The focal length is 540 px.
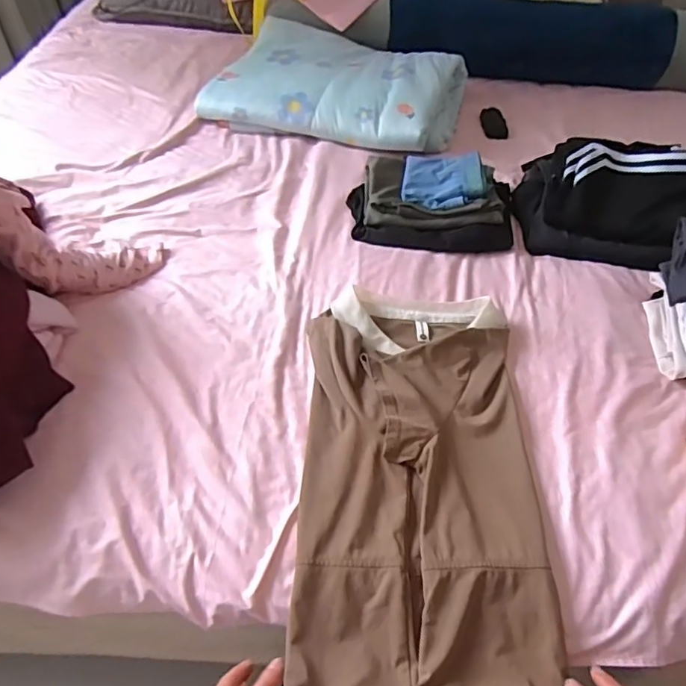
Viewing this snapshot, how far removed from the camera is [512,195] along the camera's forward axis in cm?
101.5

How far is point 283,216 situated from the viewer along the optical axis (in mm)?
971

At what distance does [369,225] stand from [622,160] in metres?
0.46

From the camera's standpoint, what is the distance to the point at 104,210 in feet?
3.27

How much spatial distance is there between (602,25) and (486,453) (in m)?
1.22

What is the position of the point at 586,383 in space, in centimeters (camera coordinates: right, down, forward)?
(34.1, 5.7, 73.0)

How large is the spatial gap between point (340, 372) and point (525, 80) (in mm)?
1137

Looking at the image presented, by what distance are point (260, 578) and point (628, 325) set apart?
63.6 centimetres

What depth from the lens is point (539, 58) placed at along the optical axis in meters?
1.39

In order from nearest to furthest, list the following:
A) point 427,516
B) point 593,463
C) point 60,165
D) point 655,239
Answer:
1. point 427,516
2. point 593,463
3. point 655,239
4. point 60,165

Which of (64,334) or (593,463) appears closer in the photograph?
(593,463)

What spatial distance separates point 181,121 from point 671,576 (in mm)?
1242

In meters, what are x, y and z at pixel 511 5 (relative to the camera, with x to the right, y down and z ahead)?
(0.420, -0.831, 1.341)

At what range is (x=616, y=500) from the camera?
0.61 meters

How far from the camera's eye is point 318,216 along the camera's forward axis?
0.97 metres

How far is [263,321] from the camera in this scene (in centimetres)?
80.2

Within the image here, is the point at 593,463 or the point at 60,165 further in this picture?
the point at 60,165

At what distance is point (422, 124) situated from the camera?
108.6 cm

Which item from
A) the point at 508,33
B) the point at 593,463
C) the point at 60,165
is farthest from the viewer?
the point at 508,33

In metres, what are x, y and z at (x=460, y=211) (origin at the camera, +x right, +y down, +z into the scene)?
(0.202, -0.222, 0.916)

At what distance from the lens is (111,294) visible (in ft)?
2.82

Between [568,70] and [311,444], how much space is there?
1264 millimetres
